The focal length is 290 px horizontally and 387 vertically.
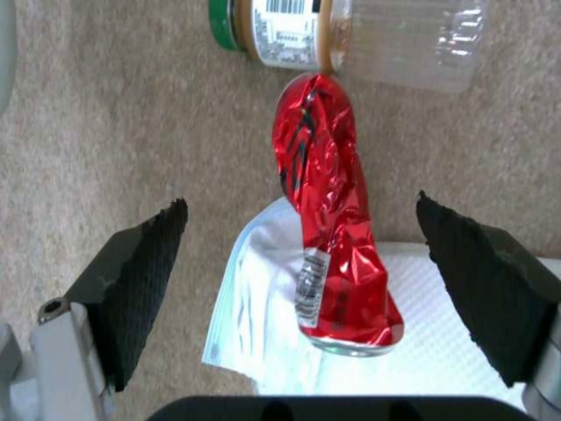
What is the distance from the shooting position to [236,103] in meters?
0.24

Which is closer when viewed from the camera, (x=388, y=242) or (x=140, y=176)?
(x=388, y=242)

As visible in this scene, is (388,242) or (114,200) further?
(114,200)

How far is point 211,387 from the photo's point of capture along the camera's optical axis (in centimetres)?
26.1

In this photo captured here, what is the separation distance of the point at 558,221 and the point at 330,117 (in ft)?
0.46

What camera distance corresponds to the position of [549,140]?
0.545 ft

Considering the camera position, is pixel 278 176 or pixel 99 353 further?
pixel 278 176

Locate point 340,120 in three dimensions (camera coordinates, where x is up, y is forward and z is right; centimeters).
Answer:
(4.1, 17.0, 3.6)

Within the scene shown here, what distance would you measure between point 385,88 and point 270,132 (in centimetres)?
9.1

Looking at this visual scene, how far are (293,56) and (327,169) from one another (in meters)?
0.07

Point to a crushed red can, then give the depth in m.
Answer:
(331, 233), 0.155 m

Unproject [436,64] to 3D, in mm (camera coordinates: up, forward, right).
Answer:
(70, 177, 97)

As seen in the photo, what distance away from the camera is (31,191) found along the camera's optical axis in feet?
1.15

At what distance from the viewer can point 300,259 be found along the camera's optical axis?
19.6cm

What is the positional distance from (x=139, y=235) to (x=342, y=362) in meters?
0.13

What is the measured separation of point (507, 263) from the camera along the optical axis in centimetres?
7.9

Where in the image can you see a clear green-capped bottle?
(362, 35)

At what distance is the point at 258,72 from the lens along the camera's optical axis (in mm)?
234

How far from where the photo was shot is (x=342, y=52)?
175mm
